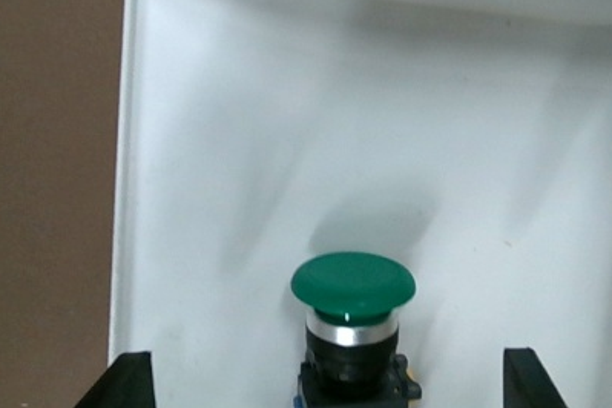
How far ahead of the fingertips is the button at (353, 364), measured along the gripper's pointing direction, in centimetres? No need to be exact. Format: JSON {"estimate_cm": 1}
